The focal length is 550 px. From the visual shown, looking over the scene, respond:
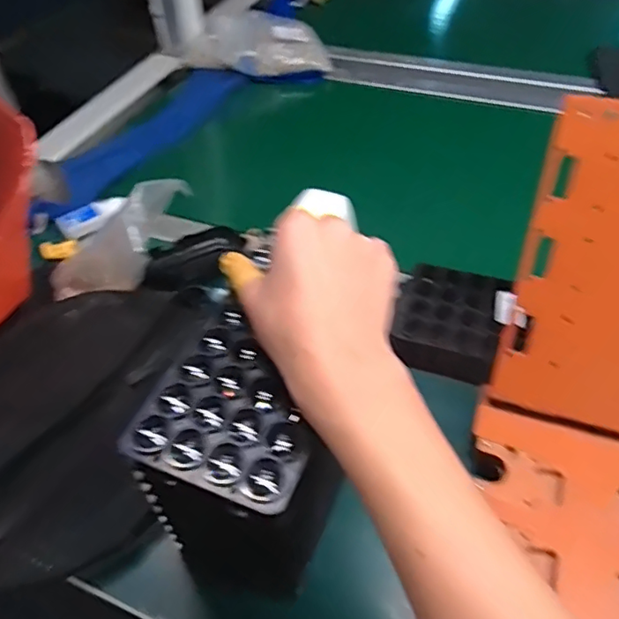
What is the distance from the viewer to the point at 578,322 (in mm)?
415

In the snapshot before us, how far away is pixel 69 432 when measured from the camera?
464 millimetres

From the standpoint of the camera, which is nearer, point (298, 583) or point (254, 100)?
point (298, 583)

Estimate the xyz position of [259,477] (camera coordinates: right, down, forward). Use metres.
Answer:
(-0.026, 0.089, 0.293)

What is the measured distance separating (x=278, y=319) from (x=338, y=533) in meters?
0.219

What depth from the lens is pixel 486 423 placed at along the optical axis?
1.425 feet

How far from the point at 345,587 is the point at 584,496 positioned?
0.611 feet

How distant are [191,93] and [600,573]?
851 millimetres

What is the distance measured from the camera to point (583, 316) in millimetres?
414

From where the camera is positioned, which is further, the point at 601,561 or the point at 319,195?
the point at 319,195

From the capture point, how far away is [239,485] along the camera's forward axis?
288 mm

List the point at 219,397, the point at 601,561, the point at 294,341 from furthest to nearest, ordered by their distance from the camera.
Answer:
1. the point at 601,561
2. the point at 219,397
3. the point at 294,341

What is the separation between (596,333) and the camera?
41.4 centimetres

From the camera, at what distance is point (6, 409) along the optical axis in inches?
17.81

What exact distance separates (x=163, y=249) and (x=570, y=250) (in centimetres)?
39.7

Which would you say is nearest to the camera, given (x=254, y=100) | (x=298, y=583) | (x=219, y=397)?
(x=219, y=397)

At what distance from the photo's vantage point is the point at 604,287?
16.01 inches

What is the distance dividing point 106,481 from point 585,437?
0.378m

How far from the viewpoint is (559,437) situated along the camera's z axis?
0.427 metres

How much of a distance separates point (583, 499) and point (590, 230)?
7.61 inches

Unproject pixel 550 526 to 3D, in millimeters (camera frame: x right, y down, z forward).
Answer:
(167, 151, 387)

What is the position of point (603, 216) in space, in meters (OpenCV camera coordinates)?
(0.211, -0.067, 0.396)

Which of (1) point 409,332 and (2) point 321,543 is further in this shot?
(1) point 409,332
